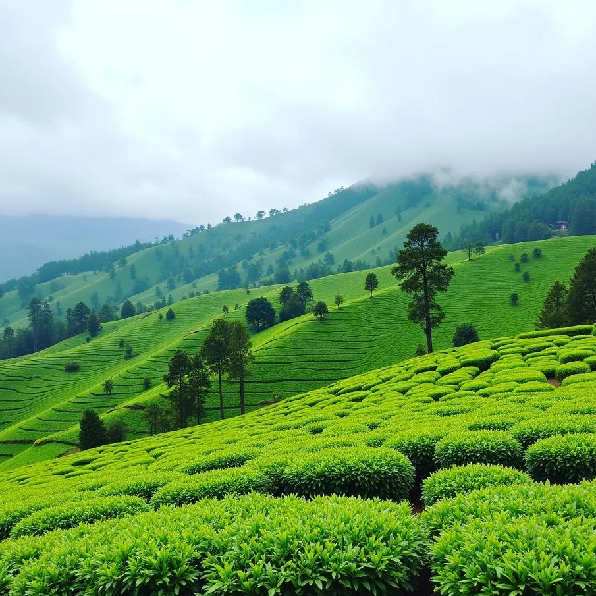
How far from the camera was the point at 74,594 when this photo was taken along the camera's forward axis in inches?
303

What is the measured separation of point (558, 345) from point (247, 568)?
1377 inches

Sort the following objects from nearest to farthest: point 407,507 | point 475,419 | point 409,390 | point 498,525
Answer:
point 498,525
point 407,507
point 475,419
point 409,390

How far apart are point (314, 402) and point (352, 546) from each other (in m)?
30.6

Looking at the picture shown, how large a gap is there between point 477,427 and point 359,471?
5.89m

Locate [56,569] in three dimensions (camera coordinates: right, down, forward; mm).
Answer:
(-4526, 5080, 7698)

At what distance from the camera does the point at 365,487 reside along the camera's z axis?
1136 centimetres

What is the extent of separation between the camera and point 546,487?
8.62 meters

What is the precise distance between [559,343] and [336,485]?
30.6m

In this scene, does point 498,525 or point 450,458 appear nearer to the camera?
point 498,525

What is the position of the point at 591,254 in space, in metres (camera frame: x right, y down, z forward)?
(43.64, -6.44, 60.22)

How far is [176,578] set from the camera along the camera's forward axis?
7085 millimetres

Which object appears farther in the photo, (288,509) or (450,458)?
(450,458)

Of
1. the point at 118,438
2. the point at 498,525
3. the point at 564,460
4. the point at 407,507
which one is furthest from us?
the point at 118,438

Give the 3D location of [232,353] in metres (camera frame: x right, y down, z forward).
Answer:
(-10.49, 9.02, 65.12)

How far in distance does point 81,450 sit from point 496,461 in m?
65.2

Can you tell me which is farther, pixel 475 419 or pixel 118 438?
pixel 118 438

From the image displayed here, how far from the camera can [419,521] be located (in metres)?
7.99

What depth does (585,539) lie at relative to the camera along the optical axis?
20.8ft

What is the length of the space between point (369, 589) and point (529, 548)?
2520 millimetres

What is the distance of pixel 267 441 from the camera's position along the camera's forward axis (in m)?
19.9

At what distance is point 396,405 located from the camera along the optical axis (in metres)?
24.5

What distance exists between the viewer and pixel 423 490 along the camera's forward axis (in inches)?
411
